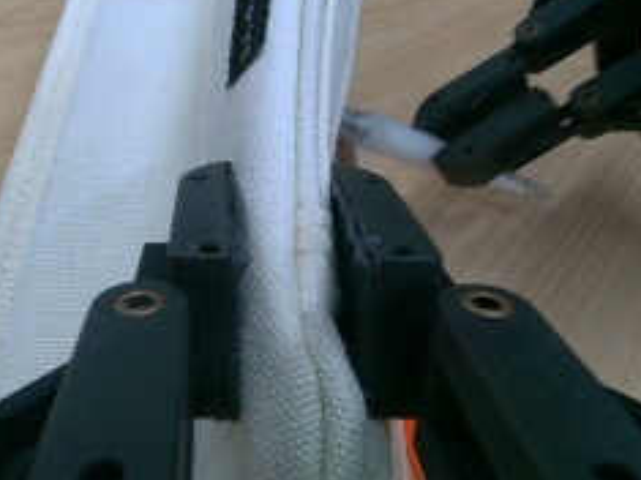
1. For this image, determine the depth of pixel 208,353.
8.5 centimeters
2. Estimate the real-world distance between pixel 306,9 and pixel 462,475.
11.1 centimeters
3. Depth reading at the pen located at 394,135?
20.1 centimeters
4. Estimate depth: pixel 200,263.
8.2 centimeters
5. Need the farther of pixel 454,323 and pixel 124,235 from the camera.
pixel 124,235
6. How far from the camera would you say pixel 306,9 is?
14.4 centimeters
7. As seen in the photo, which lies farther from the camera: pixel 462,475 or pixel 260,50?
pixel 260,50
